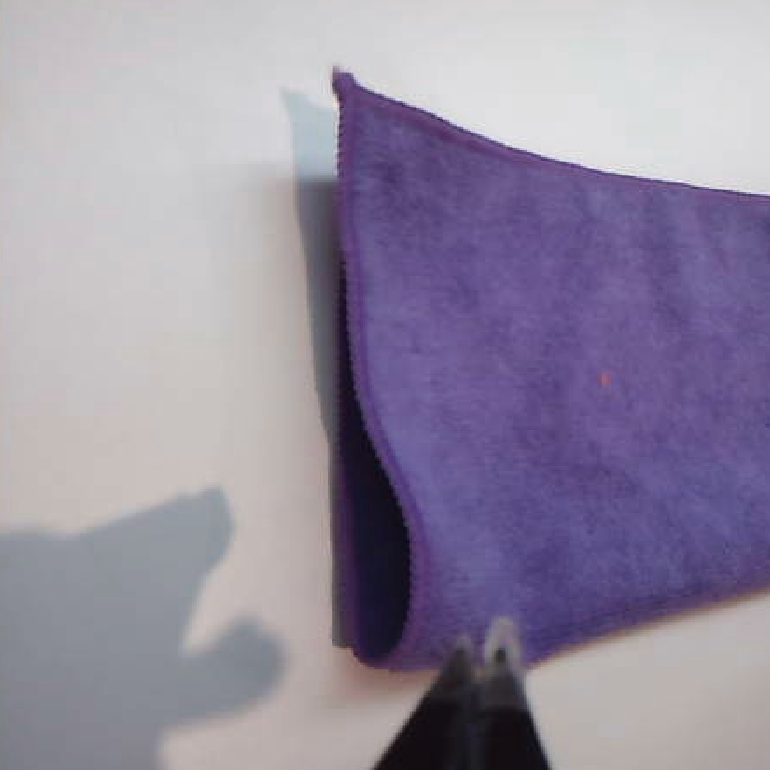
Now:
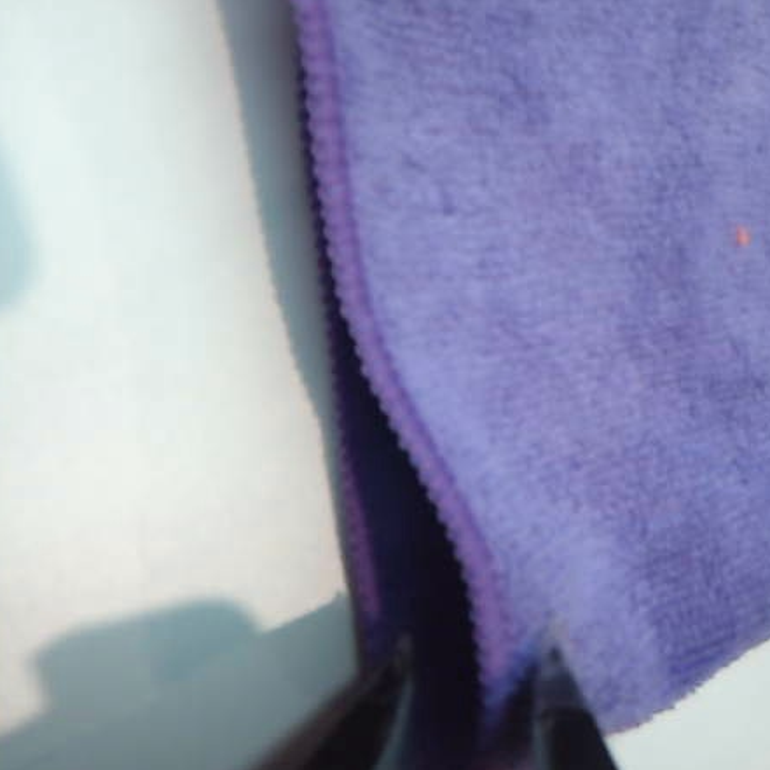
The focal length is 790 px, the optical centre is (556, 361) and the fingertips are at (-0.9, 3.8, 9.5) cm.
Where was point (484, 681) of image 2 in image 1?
[410, 616]
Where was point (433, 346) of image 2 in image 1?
[402, 422]
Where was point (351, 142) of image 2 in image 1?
[366, 313]
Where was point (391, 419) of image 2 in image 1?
[377, 453]
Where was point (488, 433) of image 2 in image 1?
[430, 473]
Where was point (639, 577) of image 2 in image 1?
[515, 580]
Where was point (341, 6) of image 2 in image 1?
[366, 249]
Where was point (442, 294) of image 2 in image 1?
[409, 395]
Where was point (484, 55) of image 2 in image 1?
[443, 269]
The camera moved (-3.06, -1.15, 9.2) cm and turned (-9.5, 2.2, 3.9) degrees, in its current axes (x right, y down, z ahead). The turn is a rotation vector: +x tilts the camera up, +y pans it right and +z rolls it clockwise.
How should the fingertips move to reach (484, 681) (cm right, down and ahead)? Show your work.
Match in image 1: (410, 616)
Lens distortion: small
Without the rotation = (410, 616) rotated by (9.5, -2.2, -3.9) degrees = (398, 489)
Shift in y = 489 − 681 = -192 px
Pixels from centre = 489 − 361 = 128 px
Depth = (focal length × move down − pixels from centre × move ahead) ÷ shift = (790 × (-1.15) − 128 × 9.2) ÷ (-192) = (-908.5 − 1177.6) ÷ (-192) = -2086.1 ÷ (-192) = 10.9 cm
Right of the camera = (x − centre x) × depth ÷ focal length = (484 − 556) × 10.9 ÷ 790 = -1.0 cm
Down from the camera = (y − centre y) × depth ÷ focal length = (681 − 361) × 10.9 ÷ 790 = 4.4 cm
From the fingertips = (right, down, depth) − fingertips = (-1.0, 4.4, 10.9) − (-0.9, 3.8, 9.5) = (-0.1, 0.6, 1.4) cm
Would the fingertips close on that exact spot? maybe
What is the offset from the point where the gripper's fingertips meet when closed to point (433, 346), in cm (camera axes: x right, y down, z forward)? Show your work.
Match in image 1: (402, 422)
Lens distortion: small
Without the rotation = (402, 422) rotated by (9.5, -2.2, -3.9) degrees = (370, 302)
Shift in x = 370 − 433 = -63 px
Pixels from centre = 370 − 556 = -186 px
Depth = (focal length × move right − pixels from centre × move ahead) ÷ shift = (790 × (-3.06) − (-186) × 9.2) ÷ (-63) = (-2417.4 − (-1711.2)) ÷ (-63) = -706.2 ÷ (-63) = 11.2 cm
Right of the camera = (x − centre x) × depth ÷ focal length = (433 − 556) × 11.2 ÷ 790 = -1.7 cm
Down from the camera = (y − centre y) × depth ÷ focal length = (346 − 361) × 11.2 ÷ 790 = -0.2 cm
From the fingertips = (right, down, depth) − fingertips = (-1.7, -0.2, 11.2) − (-0.9, 3.8, 9.5) = (-0.8, -4.0, 1.7) cm
Would the fingertips close on that exact spot? no
